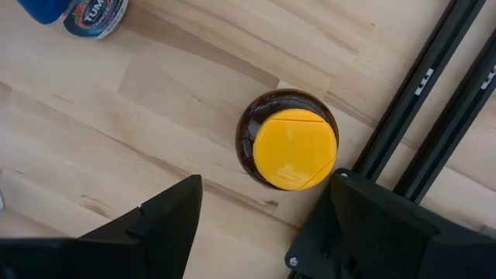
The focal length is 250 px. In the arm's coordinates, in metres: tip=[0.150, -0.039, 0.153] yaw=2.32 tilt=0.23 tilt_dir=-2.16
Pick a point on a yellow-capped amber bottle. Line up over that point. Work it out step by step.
Yellow-capped amber bottle: at (288, 143)
Spot straight below the gripper: (267, 164)
Gap right in the picture: about 0.012 m
Gap up in the picture: about 0.011 m
Picture right, in the arm's axes = (cos(yaw), sin(yaw)) = (cos(2.32), sin(2.32)) = (-0.681, 0.732)
Picture up, in the arm's axes = (-sin(yaw), cos(yaw)) = (-0.732, -0.681)
Move = gap right * picture right + gap up * picture up = 0.012 * (-0.681, 0.732) + 0.011 * (-0.732, -0.681) = (-0.016, 0.001) m
Target = tip + move = (0.150, -0.039) + (-0.016, 0.001) = (0.134, -0.038) m
Distance to move = sqrt((-0.016)^2 + 0.001^2) = 0.016 m
Lined up before moving (within 0.02 m)? 0.016 < 0.02, so yes
